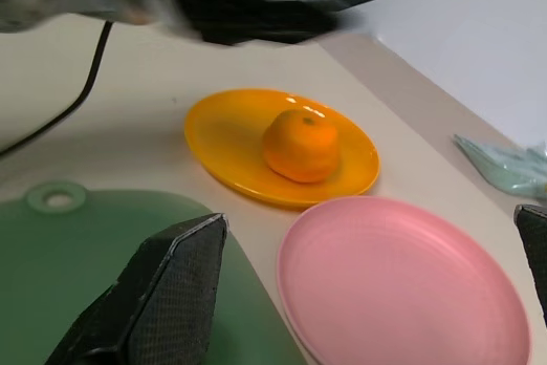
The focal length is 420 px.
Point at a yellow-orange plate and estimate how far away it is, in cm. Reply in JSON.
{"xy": [225, 138], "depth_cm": 41.4}
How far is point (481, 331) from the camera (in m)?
0.313
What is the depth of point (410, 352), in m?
0.282
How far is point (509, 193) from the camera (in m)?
0.521
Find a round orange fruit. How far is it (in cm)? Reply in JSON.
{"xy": [301, 143], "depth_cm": 37.4}
